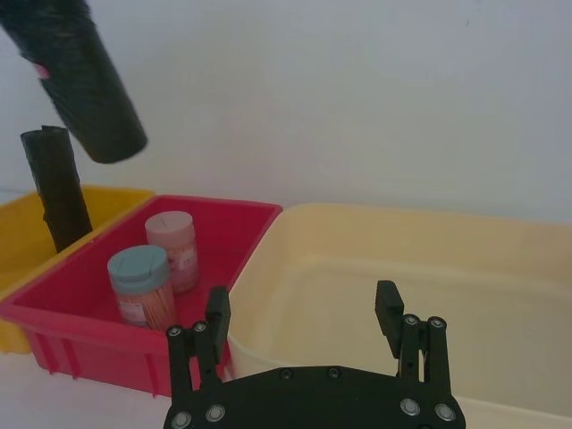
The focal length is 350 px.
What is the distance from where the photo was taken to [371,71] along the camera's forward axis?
428mm

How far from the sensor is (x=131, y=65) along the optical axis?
1.591ft

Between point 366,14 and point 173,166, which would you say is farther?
point 173,166

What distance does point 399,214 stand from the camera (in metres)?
0.41

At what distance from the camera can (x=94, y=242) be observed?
354 millimetres

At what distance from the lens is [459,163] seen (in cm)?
44.8

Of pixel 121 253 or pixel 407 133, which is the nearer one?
pixel 121 253

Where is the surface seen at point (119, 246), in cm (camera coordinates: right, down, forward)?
(-18.6, 3.5, 38.7)

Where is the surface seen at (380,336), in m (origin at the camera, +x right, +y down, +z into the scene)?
(0.089, 0.118, 0.338)

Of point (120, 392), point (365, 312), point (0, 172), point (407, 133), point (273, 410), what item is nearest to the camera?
point (273, 410)

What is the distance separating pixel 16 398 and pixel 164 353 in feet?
0.50

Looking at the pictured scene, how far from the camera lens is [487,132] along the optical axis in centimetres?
42.3

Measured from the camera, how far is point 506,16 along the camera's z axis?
0.37 meters

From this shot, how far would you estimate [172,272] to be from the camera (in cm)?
36.6

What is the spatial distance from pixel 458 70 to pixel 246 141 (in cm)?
28.0

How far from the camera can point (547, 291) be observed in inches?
14.83

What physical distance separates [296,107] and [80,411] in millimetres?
396

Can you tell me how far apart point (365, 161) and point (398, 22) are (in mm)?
169

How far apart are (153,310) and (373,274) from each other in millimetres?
248

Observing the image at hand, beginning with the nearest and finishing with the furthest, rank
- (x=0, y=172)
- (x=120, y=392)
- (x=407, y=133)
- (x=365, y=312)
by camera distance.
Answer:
(x=120, y=392)
(x=365, y=312)
(x=407, y=133)
(x=0, y=172)

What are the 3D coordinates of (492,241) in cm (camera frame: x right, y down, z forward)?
(23.3, 3.1, 39.7)

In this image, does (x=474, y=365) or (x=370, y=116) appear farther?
(x=370, y=116)

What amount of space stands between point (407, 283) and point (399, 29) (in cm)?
29.2
